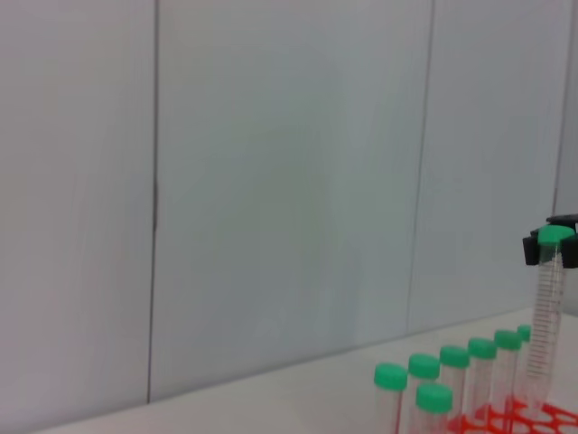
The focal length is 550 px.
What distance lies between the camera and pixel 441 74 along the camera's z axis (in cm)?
73.9

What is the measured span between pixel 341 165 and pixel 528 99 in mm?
399

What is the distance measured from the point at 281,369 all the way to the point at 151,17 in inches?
16.11

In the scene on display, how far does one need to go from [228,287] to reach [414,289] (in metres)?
0.31

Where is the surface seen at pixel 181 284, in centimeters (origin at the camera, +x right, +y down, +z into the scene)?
(-10.3, 6.6, 56.1)

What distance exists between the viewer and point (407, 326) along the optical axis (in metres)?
0.79

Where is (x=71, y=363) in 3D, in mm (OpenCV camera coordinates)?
(-194, 133, 510)

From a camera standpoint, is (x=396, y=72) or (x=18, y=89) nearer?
(x=18, y=89)

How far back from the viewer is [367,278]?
2.366 ft

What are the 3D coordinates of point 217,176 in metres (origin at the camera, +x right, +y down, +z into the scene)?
(-0.067, -0.044, 0.564)

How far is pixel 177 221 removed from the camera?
1.791ft

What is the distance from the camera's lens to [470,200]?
2.714ft

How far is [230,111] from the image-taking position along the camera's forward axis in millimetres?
560

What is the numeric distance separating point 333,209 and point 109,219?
27.2 cm

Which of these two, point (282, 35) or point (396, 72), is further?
point (396, 72)

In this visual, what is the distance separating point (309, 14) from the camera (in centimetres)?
59.7

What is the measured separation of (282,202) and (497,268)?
0.46 m

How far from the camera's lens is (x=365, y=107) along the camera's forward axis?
668 mm

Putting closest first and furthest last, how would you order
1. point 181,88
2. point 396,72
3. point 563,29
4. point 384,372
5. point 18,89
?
point 384,372
point 18,89
point 181,88
point 396,72
point 563,29

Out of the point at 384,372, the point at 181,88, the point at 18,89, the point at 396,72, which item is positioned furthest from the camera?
the point at 396,72

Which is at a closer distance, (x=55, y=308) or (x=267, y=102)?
(x=55, y=308)

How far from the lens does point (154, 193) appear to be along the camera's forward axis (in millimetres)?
527

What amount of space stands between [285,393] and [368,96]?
35.9 centimetres
